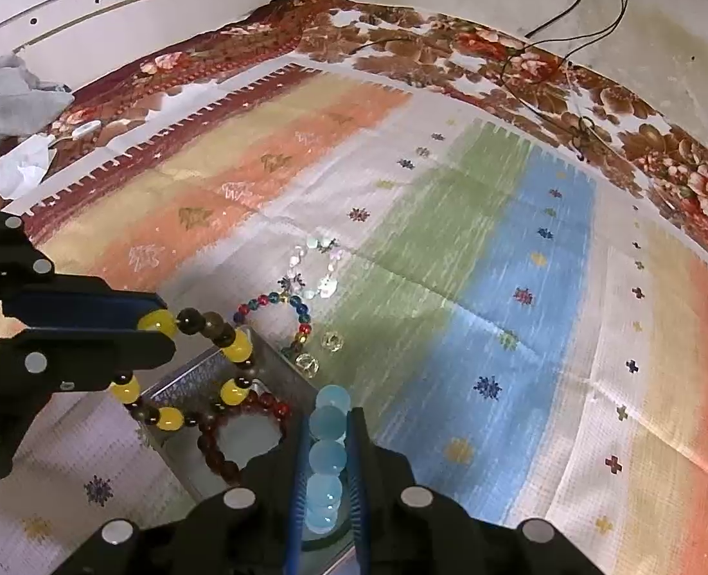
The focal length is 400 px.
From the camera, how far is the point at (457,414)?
The estimated depth of the point at (457,414) from the camera is 279 millimeters.
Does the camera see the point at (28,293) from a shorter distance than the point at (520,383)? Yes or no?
yes
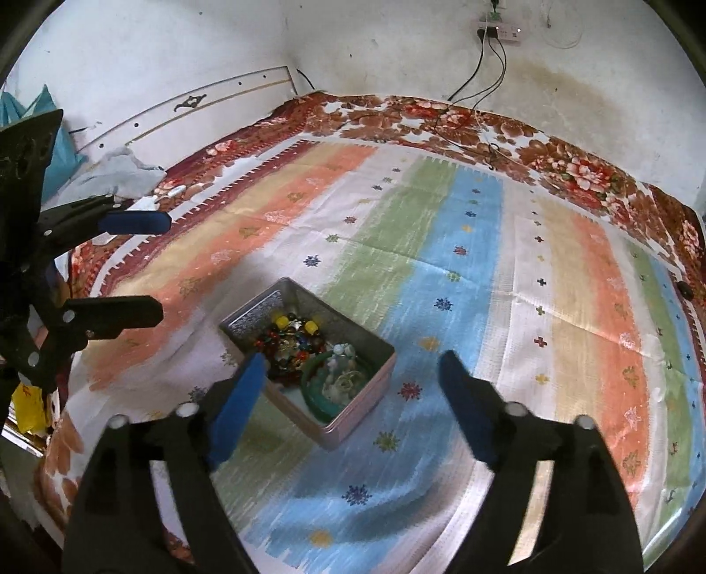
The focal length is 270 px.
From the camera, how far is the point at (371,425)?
The estimated depth of the point at (371,425) from the camera is 226 millimeters.
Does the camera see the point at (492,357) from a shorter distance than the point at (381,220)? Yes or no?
yes
